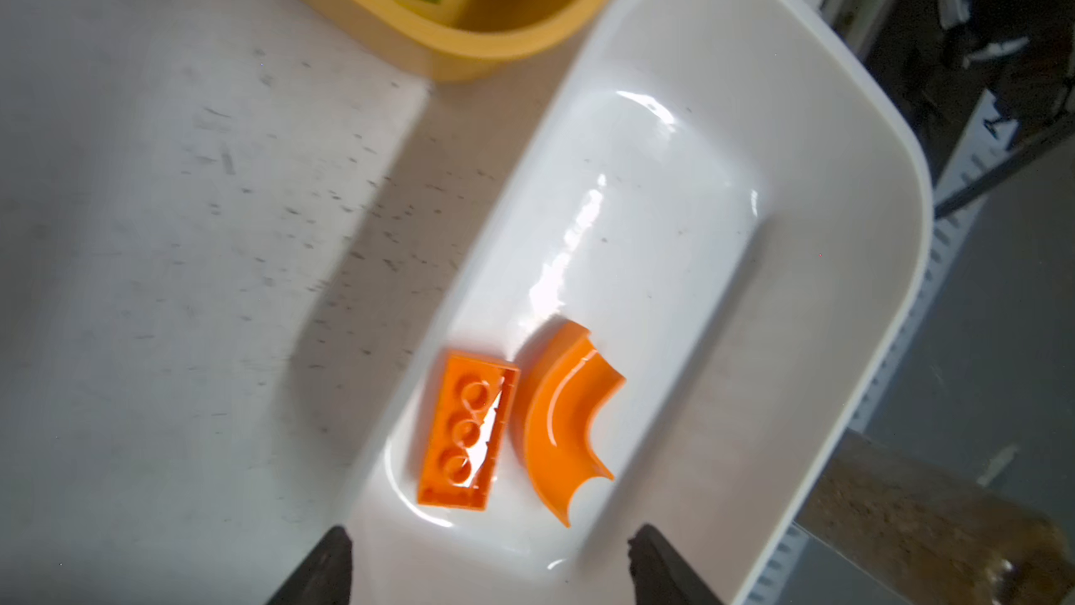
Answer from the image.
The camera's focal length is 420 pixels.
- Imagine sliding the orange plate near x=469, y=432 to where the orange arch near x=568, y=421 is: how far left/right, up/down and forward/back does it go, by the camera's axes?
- right by 46 millimeters, up by 3 millimeters, forward by 7 millimeters
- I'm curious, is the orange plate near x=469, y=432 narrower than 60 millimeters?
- yes
